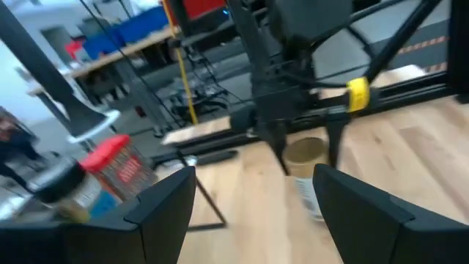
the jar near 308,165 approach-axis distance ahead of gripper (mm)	165
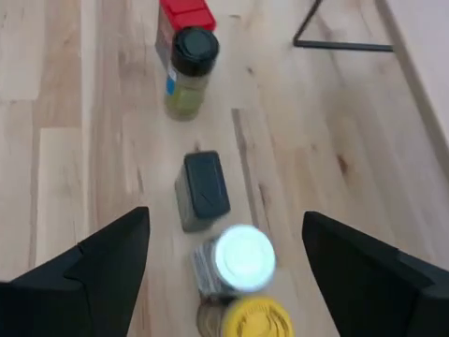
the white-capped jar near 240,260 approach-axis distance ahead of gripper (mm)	84
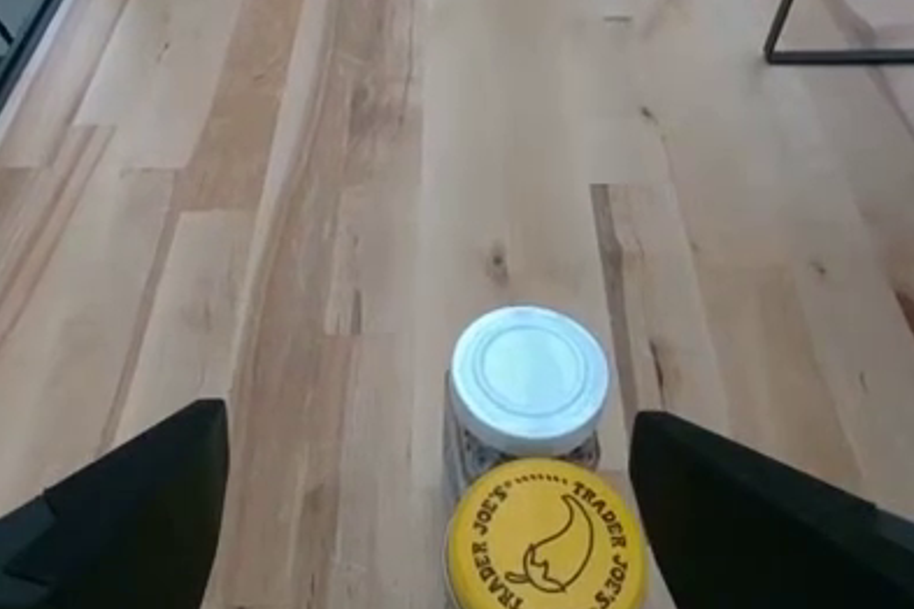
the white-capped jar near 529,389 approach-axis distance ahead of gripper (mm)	94
